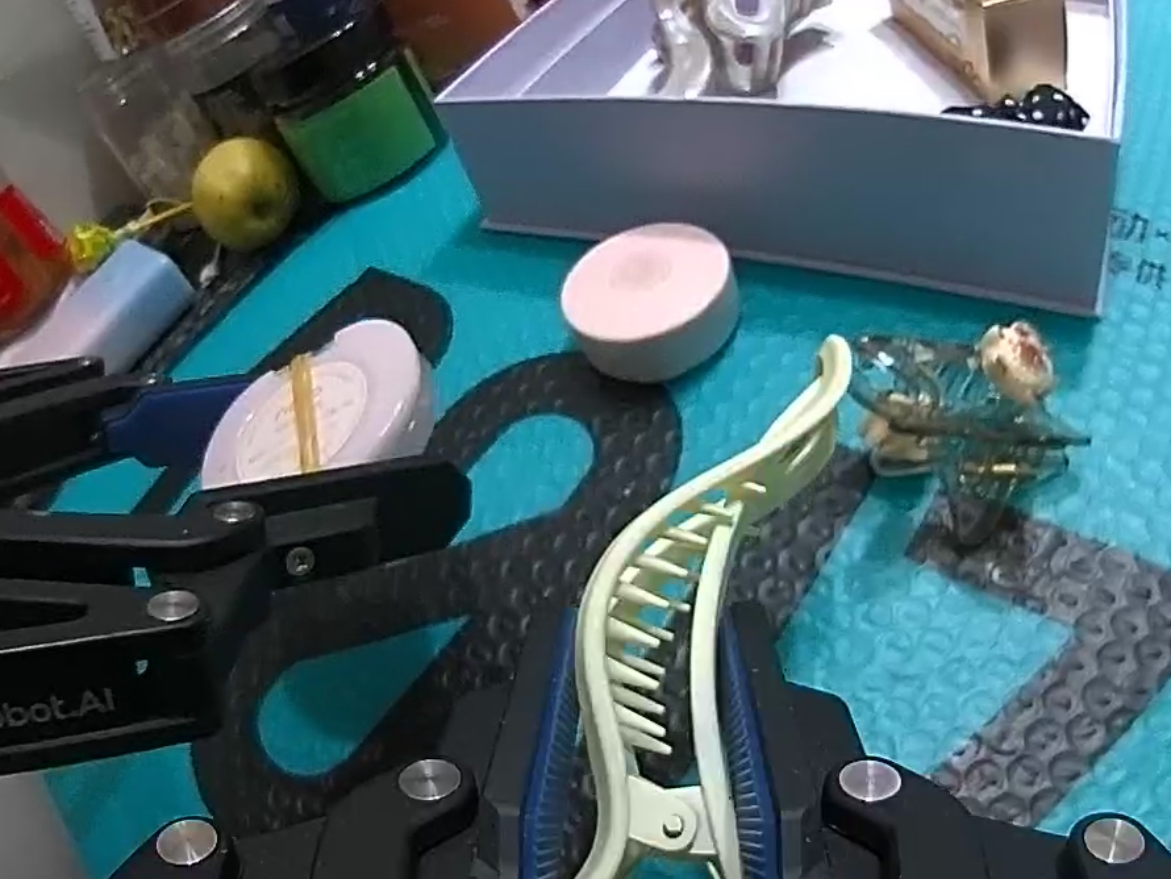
Q1. Would the open lilac box at pixel 797,169 sit on the right once the photo is rotated through 180 degrees?
A1. No.

Q2. Suppose the gold flowered hair clip gets nudged to the right in the picture; would it end up more centred?
A2. No.

Q3. If you read the photo like a line of Hebrew text, does the gold flowered hair clip come before or after the middle?
A3. Before.

Q4. After a vertical flip (top swapped with bottom), which half of the image would the part of the open lilac box at pixel 797,169 be in, left or right?
A4. Right.

